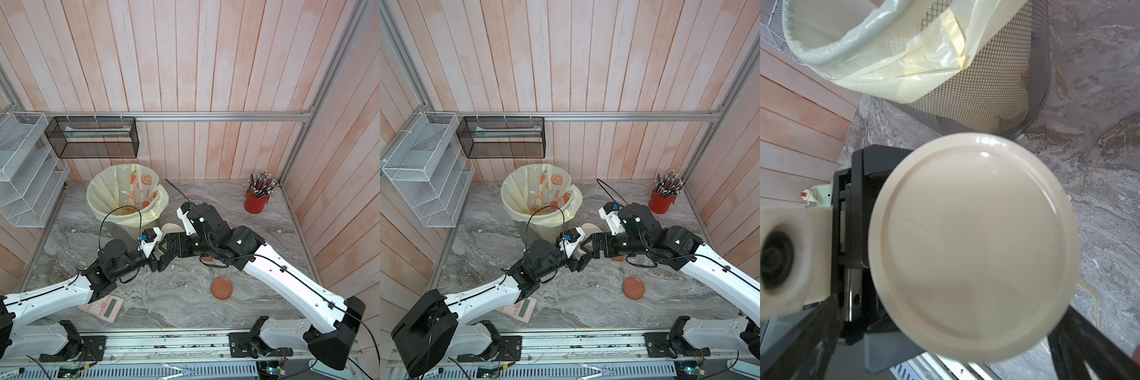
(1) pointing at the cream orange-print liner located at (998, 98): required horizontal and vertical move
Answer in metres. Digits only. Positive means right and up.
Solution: (0.068, 0.061)
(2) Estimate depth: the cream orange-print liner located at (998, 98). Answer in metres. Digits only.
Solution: 0.281
